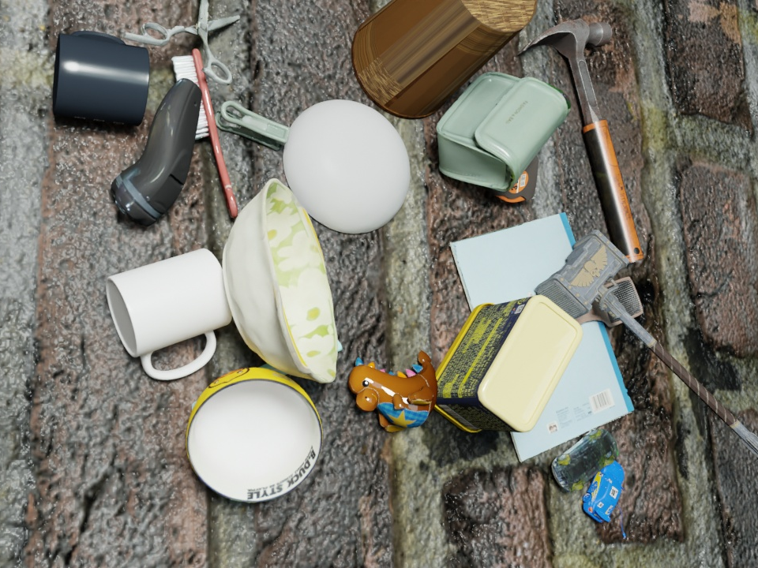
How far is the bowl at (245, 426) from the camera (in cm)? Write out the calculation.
Edges: (186, 435), (321, 435)
True size across the view ~ 12.1 cm
Size in the image = 321 - 186 = 135 px
Focal length ~ 720 px
Depth = focal length * true size / size in the image = 720 * 12.1 / 135 = 64.5 cm
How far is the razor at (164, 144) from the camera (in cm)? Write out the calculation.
Edges: (199, 88), (122, 214)
True size across the view ~ 13.7 cm
Size in the image = sqrt((199 - 122)**2 + (214 - 88)**2) = 148 px
Depth = focal length * true size / size in the image = 720 * 13.7 / 148 = 66.6 cm
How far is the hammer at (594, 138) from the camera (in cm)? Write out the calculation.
Edges: (535, 39), (643, 258)
True size across the view ~ 30.3 cm
Size in the image = sqrt((643 - 535)**2 + (258 - 39)**2) = 244 px
Depth = focal length * true size / size in the image = 720 * 30.3 / 244 = 89.4 cm
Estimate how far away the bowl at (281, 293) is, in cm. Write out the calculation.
Edges: (274, 178), (318, 382)
True size across the view ~ 18.9 cm
Size in the image = sqrt((318 - 274)**2 + (382 - 178)**2) = 209 px
Depth = focal length * true size / size in the image = 720 * 18.9 / 209 = 65.1 cm
